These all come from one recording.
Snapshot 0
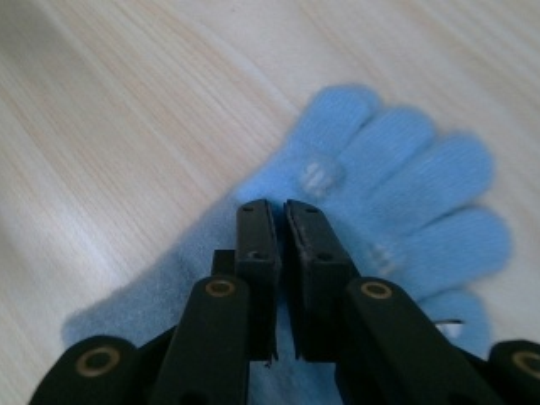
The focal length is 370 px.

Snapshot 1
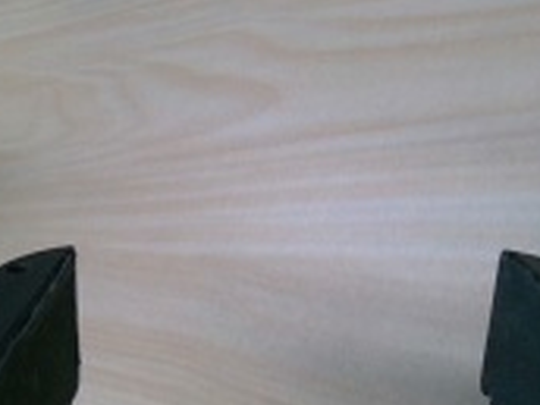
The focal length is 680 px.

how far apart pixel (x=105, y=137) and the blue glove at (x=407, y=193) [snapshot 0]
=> 4.5 in.
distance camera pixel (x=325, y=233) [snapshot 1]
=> 6.5 in.
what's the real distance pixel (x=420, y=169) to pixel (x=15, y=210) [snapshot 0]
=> 5.9 in.
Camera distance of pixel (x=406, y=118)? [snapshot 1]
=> 6.6 in.
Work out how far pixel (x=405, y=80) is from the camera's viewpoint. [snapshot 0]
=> 5.6 in.
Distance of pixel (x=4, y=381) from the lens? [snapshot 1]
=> 2.6 in.
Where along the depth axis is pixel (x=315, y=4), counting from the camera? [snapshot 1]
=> 8.2 in.
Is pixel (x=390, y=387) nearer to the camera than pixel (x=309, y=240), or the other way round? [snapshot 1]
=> Pixel (x=390, y=387).
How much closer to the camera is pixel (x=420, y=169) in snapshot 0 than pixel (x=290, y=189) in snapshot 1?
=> 1.8 in.
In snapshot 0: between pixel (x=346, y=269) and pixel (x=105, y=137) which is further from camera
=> Pixel (x=105, y=137).
